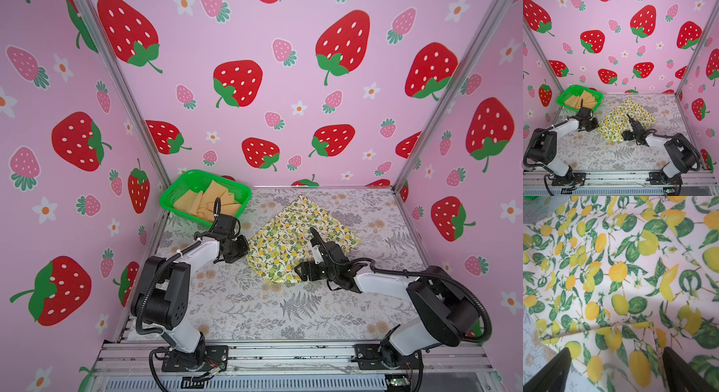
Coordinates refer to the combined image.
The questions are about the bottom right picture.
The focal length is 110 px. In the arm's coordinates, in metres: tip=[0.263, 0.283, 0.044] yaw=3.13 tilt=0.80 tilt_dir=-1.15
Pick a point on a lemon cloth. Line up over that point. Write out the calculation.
Lemon cloth: at (614, 280)
Spot straight below the gripper: (622, 351)
Error right in the picture ≈ -0.013 m
Error up in the picture ≈ 0.072 m
Picture right, in the arm's axes = (cos(yaw), sin(yaw)) = (cos(3.13), sin(3.13)) = (-1.000, 0.012)
Picture up, in the arm's axes = (-sin(yaw), cos(yaw)) = (-0.012, -1.000)
Move = error right × picture right + error up × picture up = -0.013 × (-1.000, 0.012) + 0.072 × (-0.012, -1.000) = (0.012, -0.072) m
Target = tip + move = (0.263, 0.283) + (0.012, -0.072) = (0.275, 0.211) m
Distance to move = √(0.012² + (-0.072)²) = 0.073 m
Lined up to begin with (within 0.02 m)? 0.073 ≥ 0.02, so no
